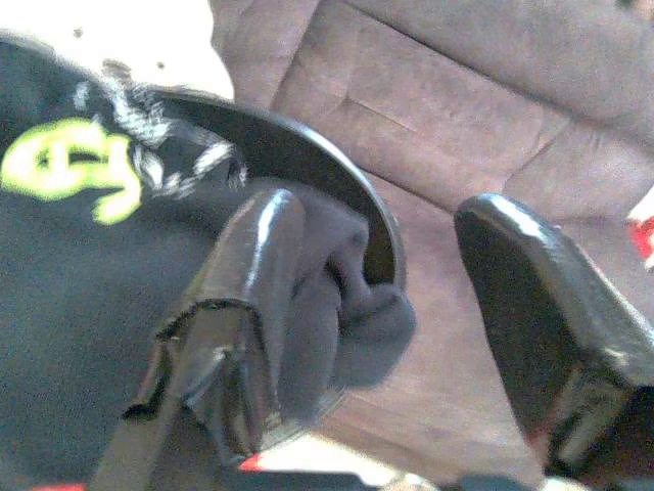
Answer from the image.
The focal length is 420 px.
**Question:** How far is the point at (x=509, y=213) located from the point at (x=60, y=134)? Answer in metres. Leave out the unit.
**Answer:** 0.213

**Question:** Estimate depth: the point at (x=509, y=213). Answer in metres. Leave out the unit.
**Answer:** 0.081

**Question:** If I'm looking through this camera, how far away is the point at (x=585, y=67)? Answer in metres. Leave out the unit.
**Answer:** 0.846

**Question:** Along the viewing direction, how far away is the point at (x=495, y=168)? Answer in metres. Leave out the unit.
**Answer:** 0.903

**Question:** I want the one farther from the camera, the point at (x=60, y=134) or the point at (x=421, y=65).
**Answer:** point at (x=421, y=65)

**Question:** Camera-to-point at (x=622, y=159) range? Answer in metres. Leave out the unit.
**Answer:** 0.888

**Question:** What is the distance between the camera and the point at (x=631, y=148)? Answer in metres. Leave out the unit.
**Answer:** 0.885

